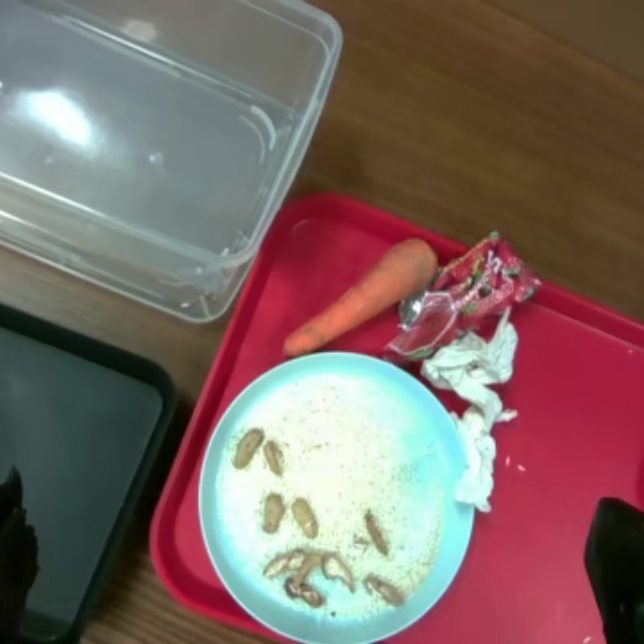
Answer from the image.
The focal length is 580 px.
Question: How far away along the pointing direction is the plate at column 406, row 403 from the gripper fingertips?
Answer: 27.0 cm.

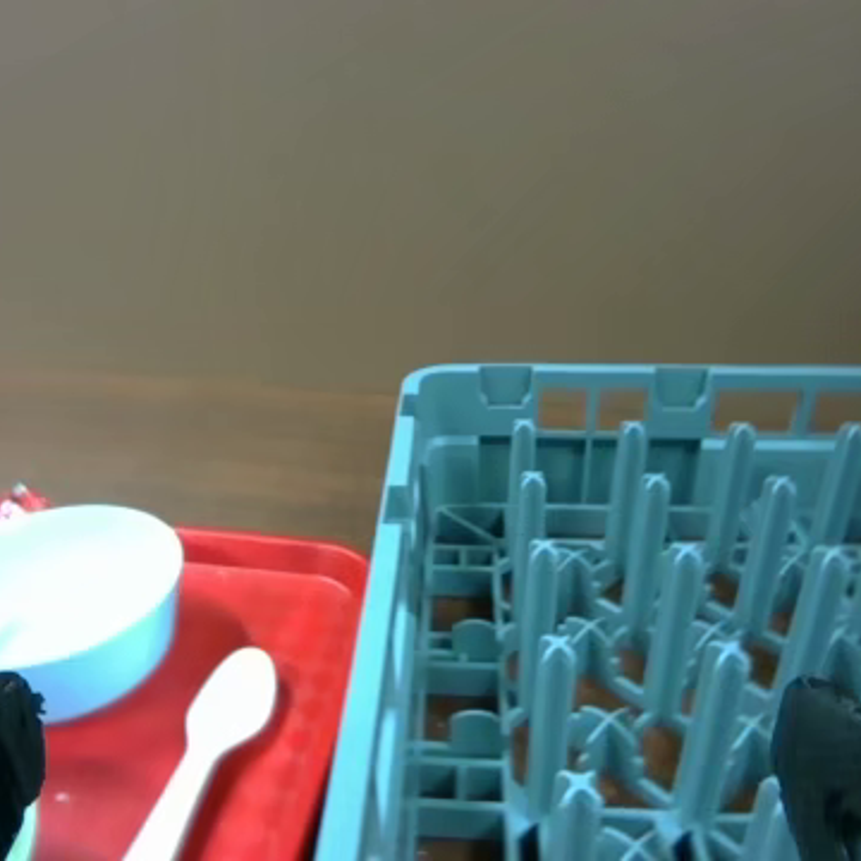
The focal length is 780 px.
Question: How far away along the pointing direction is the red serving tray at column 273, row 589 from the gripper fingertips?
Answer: 26.7 cm.

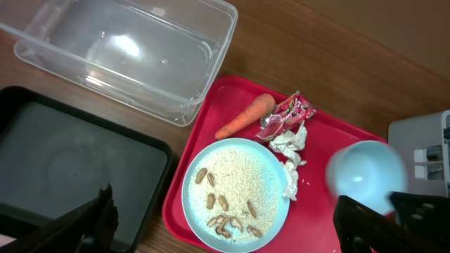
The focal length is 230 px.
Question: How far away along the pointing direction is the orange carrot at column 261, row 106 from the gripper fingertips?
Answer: 31.6 cm.

